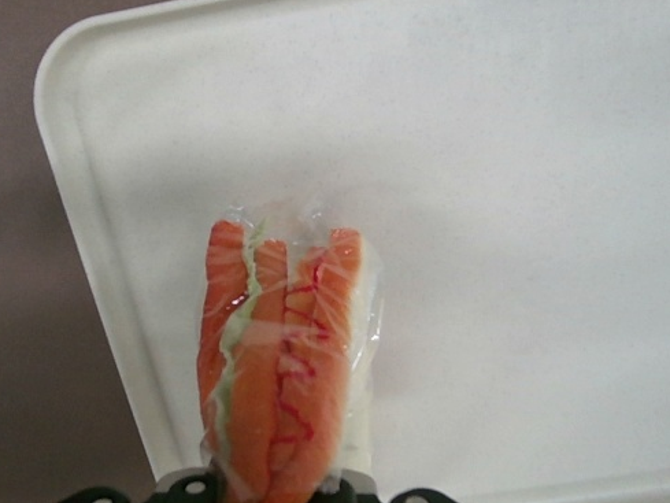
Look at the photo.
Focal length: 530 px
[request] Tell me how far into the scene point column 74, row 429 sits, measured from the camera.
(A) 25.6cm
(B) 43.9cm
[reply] (A) 25.6cm
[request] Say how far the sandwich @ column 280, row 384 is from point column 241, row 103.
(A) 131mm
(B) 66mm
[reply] (A) 131mm
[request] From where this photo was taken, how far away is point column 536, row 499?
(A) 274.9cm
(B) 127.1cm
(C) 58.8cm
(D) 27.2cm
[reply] (D) 27.2cm
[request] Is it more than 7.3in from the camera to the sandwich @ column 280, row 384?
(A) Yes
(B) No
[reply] (B) No
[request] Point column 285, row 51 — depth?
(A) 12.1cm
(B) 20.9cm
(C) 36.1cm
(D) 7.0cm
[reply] (B) 20.9cm
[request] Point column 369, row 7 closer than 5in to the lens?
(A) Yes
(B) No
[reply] (B) No
